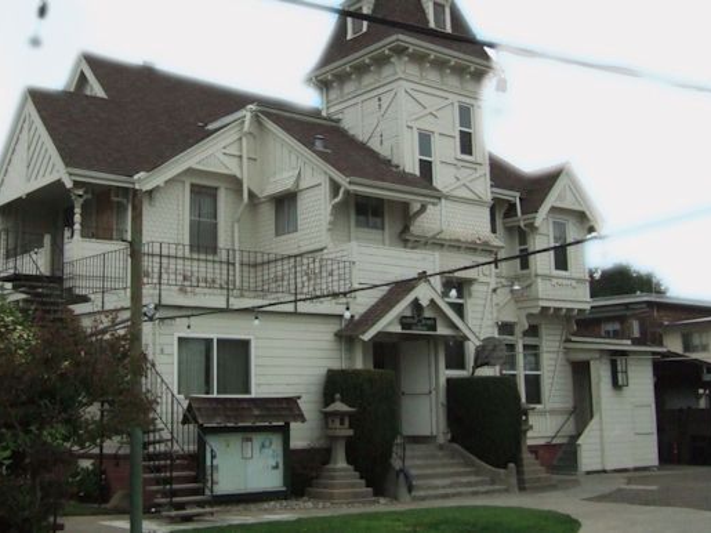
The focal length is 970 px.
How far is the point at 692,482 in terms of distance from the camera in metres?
25.0

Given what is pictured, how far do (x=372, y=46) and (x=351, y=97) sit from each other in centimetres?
206

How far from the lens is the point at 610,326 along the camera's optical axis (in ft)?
142

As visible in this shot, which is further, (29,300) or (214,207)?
(214,207)

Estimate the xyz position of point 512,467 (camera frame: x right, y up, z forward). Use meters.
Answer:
(3.66, -4.68, 22.81)

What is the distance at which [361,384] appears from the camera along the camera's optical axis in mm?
20758

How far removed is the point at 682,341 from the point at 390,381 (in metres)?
26.6

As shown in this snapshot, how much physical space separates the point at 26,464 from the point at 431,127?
18.0m

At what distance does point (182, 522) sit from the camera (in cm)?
1644

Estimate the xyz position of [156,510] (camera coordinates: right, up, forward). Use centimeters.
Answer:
(-355, -435, 1721)

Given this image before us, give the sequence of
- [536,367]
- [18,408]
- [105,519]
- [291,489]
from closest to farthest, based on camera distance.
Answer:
[18,408] < [105,519] < [291,489] < [536,367]

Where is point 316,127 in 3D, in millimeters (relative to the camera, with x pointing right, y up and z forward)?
(-1095, 3929, 27478)

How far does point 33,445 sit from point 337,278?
12152 mm

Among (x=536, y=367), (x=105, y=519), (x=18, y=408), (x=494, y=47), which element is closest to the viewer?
(x=494, y=47)

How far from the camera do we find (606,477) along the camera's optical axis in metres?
28.0

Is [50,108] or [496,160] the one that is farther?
[496,160]

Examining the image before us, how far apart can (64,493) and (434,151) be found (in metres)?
17.6

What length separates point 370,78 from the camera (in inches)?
1095

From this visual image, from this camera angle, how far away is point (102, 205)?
24007 mm

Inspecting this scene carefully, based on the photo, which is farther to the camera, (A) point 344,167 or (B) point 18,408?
(A) point 344,167

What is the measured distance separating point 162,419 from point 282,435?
2.44 m

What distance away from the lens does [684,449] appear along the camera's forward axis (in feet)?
113

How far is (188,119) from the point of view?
2784 centimetres
